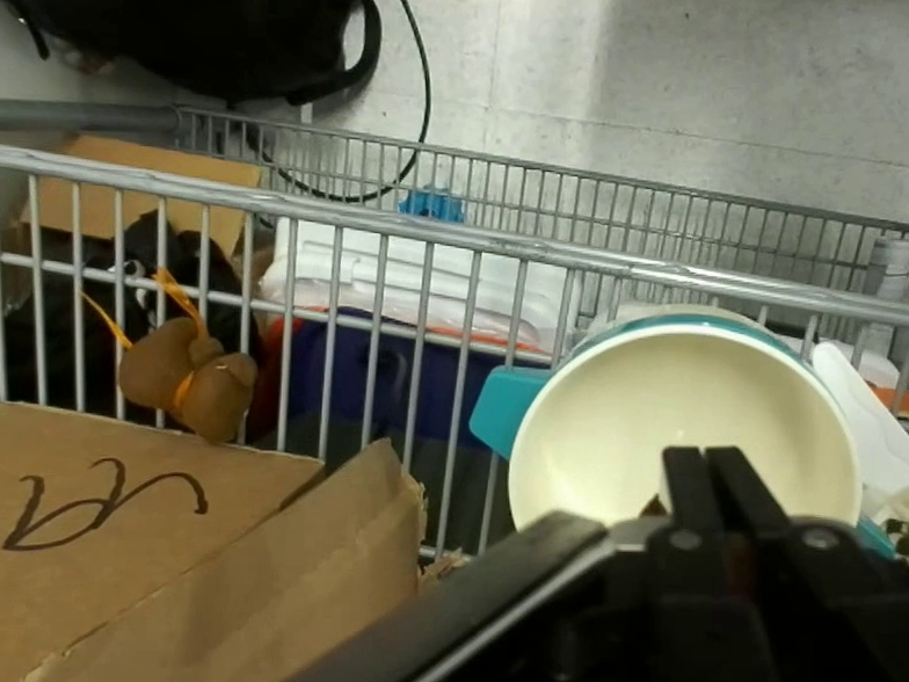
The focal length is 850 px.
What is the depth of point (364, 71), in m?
1.055
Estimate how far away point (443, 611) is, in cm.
10.8
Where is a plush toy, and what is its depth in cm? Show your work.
Location: (189, 381)
Opposite edges: (128, 399), (205, 322)
Span in the image = √((205 − 128)² + (399 − 322)²) = 109 px
Physical span ≈ 4.7 cm
Depth = focal length × physical span ÷ span in the image = 850 × 4.7 ÷ 109 = 36.7 cm
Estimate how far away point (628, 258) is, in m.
0.360
